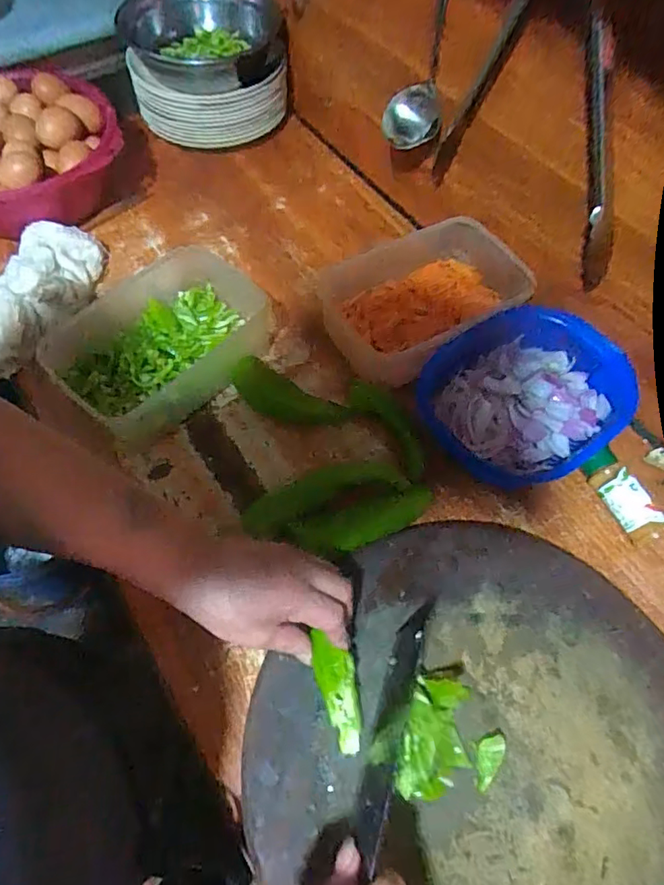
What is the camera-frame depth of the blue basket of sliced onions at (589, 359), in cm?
56.4
